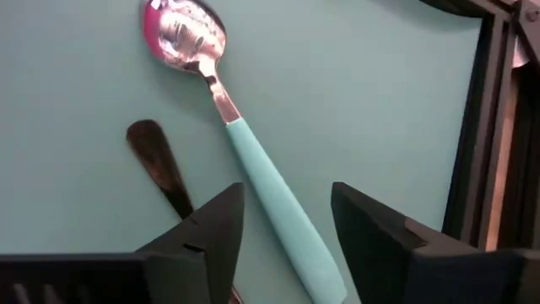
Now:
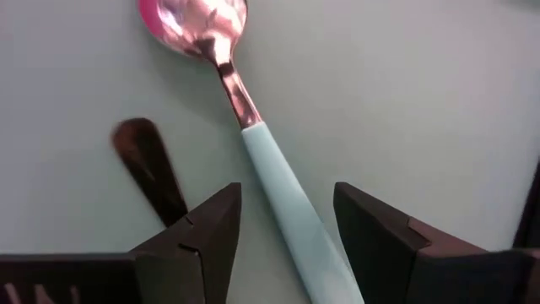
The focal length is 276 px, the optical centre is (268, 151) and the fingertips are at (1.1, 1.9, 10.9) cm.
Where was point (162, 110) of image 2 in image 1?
[163, 113]
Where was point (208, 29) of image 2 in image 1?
[197, 53]
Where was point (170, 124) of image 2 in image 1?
[172, 125]
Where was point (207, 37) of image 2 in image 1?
[196, 59]
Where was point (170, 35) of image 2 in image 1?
[168, 59]
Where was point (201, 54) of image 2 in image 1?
[192, 70]
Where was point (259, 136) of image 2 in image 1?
[240, 130]
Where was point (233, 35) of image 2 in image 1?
[216, 56]
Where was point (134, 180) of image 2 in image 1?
[147, 174]
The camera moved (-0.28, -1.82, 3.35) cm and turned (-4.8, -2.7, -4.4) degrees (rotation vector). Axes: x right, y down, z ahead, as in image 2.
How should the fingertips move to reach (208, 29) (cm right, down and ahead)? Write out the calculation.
Match in image 1: (197, 53)
Lens distortion: small
With the camera's turn undone = (197, 53) rotated by (4.8, 2.7, 4.4) degrees = (217, 22)
Shift in x = 217 − 208 = 9 px, too small to triangulate
Depth by eye ≈ 10.5 cm
Right of the camera = (x − centre x) × depth ÷ focal length = (208 − 268) × 10.5 ÷ 276 = -2.3 cm
Down from the camera = (y − centre y) × depth ÷ focal length = (29 − 151) × 10.5 ÷ 276 = -4.6 cm
Offset = (right, down, depth) − fingertips = (-2.3, -4.6, 10.5) − (1.1, 1.9, 10.9) = (-3.4, -6.5, -0.4) cm
Would the fingertips close on that exact spot? no
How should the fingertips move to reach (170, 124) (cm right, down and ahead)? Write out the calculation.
Match in image 1: (172, 125)
Lens distortion: small
With the camera's turn undone = (172, 125) rotated by (4.8, 2.7, 4.4) degrees = (188, 95)
Shift in y = 95 − 124 = -29 px
Pixels from centre = 95 − 151 = -56 px
Depth = (focal length × move down − pixels from centre × move ahead) ÷ shift = (276 × (-1.82) − (-56) × 3.35) ÷ (-29) = (-502.32 − (-187.6)) ÷ (-29) = -314.72 ÷ (-29) = 10.9 cm
Right of the camera = (x − centre x) × depth ÷ focal length = (170 − 268) × 10.9 ÷ 276 = -3.9 cm
Down from the camera = (y − centre y) × depth ÷ focal length = (124 − 151) × 10.9 ÷ 276 = -1.1 cm
Offset = (right, down, depth) − fingertips = (-3.9, -1.1, 10.9) − (1.1, 1.9, 10.9) = (-5.0, -3.0, 0.0) cm
Would the fingertips close on that exact spot? no
